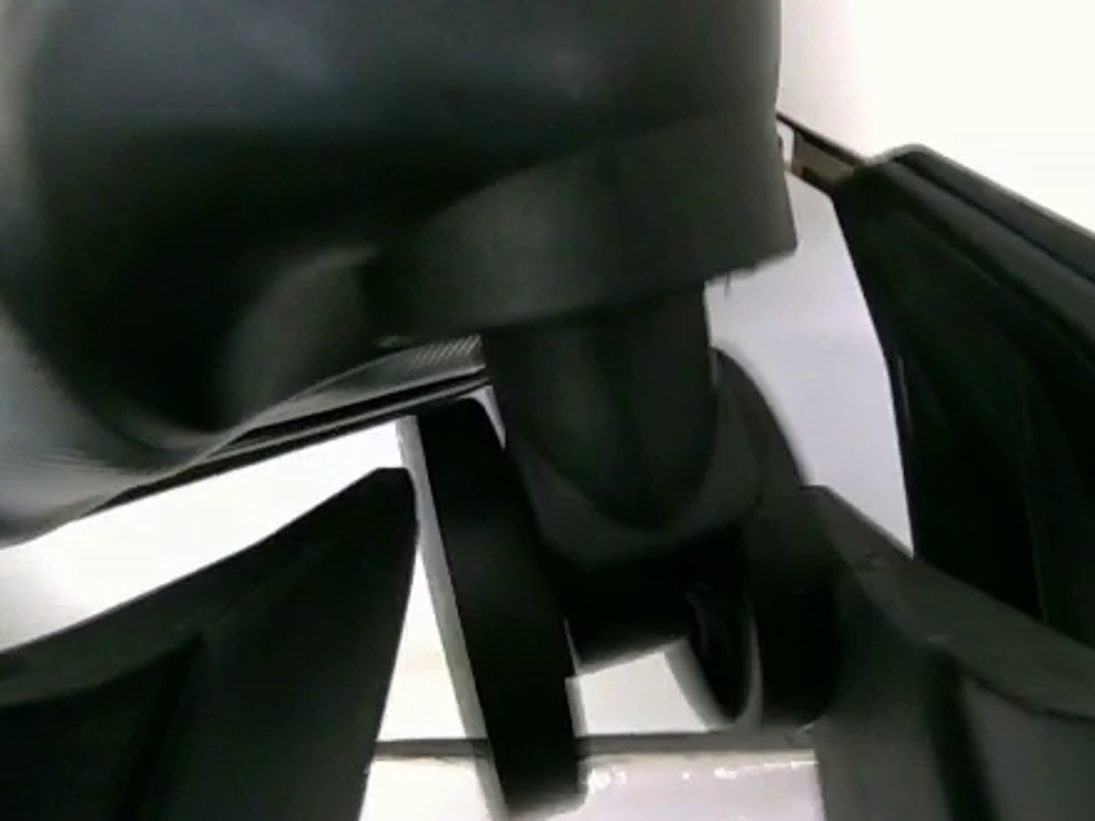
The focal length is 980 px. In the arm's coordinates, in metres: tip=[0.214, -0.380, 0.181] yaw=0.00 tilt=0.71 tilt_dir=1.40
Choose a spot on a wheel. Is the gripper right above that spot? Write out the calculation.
Wheel: pixel (586, 635)
Where the gripper would land: (595, 504)
Gap right in the image ≈ -0.005 m
Gap up in the image ≈ -0.007 m
Image right, in the arm's axes = (cos(yaw), sin(yaw)) = (cos(0.00), sin(0.00)) = (1.000, 0.000)
Image up, in the arm's axes = (-sin(yaw), cos(yaw)) = (0.000, 1.000)
Move = gap right × image right + gap up × image up = -0.005 × (1.000, 0.000) + (-0.007) × (0.000, 1.000) = (-0.005, -0.007) m
Target = tip + move = (0.214, -0.380) + (-0.005, -0.007) = (0.209, -0.387) m
Length of the move = √((-0.005)² + (-0.007)²) = 0.009 m
Lined up (within 0.02 m)? 0.009 < 0.02, so yes
